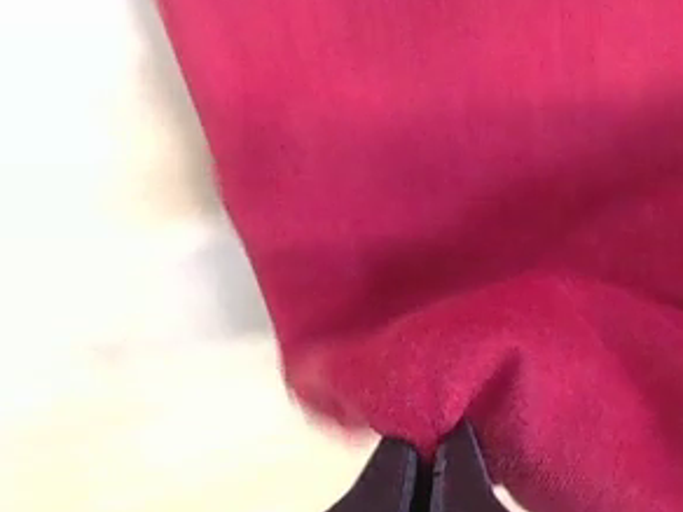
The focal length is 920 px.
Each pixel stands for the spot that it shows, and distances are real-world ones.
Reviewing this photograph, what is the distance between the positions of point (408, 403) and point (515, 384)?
0.70 inches

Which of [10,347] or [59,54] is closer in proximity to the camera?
[59,54]

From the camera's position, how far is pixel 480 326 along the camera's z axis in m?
0.151

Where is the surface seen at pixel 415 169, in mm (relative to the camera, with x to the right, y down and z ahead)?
(17, -20, 214)

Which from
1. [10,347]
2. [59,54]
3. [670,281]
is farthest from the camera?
[10,347]

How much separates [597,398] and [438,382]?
27 mm

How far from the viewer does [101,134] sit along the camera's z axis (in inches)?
8.52

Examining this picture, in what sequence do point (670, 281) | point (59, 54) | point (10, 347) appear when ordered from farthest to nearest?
point (10, 347)
point (59, 54)
point (670, 281)

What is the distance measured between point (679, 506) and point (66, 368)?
0.155 metres

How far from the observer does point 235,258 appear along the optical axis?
0.763 ft

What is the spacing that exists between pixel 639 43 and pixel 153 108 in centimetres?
11.1

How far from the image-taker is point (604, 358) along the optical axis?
0.151 metres

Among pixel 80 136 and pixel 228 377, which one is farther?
pixel 228 377

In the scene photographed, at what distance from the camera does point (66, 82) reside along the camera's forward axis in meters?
0.211

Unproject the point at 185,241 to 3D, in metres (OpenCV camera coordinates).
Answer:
(-0.037, -0.003, 0.229)

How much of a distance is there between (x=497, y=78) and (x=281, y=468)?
12.3cm

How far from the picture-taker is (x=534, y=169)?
21.3 cm

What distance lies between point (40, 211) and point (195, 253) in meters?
0.035

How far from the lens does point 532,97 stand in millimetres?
210

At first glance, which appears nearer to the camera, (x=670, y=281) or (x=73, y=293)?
(x=670, y=281)

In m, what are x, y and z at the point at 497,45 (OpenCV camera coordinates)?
(0.035, -0.047, 0.207)

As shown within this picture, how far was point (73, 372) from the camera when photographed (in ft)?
0.775

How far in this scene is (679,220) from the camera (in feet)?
0.631
